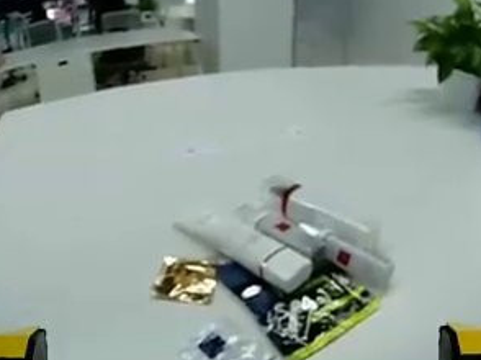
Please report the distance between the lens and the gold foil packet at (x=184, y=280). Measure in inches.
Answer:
Around 13.9 inches.
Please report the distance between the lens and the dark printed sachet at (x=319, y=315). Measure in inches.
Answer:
Around 12.1 inches.
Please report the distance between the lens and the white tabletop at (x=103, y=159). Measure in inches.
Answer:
Around 23.9 inches.
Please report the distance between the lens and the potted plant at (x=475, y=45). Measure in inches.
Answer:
Around 30.2 inches.
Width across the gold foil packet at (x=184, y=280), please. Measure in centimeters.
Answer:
Around 6.7 centimeters.
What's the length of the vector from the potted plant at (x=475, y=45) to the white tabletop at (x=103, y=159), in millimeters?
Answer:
Around 1017 millimeters.
